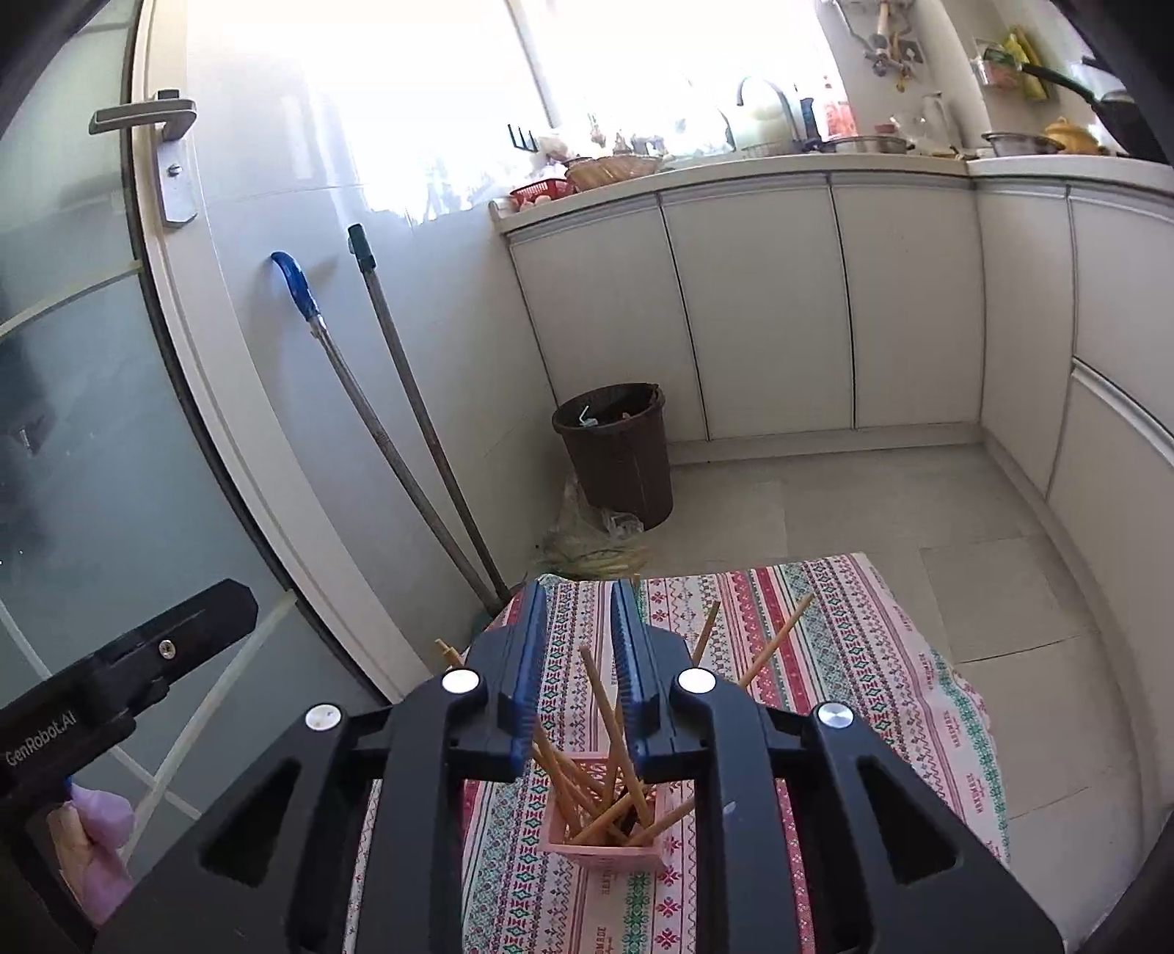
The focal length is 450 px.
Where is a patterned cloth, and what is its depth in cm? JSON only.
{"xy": [858, 650], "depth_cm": 35.2}
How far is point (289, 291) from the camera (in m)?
0.460
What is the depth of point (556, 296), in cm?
105.2
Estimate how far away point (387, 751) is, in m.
0.063
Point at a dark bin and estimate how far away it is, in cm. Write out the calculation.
Position in the image: (621, 455)
Edges: (572, 461), (667, 453)
Size in the image = √((667 − 572)² + (461 − 453)²) = 95 px
Physical size ≈ 21.0 cm
Depth = focal length × physical size ÷ size in the image = 450 × 21.0 ÷ 95 = 99.5 cm
